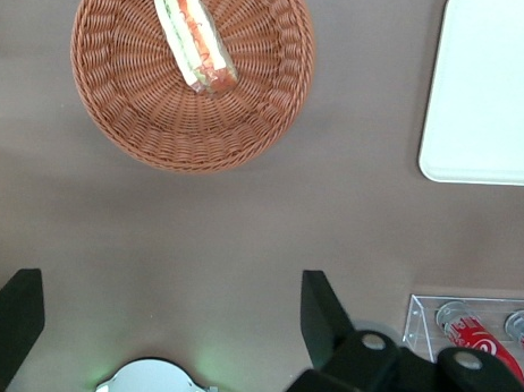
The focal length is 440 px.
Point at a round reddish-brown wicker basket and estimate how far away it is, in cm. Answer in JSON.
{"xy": [115, 96], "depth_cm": 57.9}
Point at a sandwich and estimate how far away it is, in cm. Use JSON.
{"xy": [194, 35], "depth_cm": 47.4}
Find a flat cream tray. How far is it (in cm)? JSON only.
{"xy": [506, 86], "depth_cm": 57.7}
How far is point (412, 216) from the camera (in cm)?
63.4
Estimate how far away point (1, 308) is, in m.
0.121
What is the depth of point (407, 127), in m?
0.600
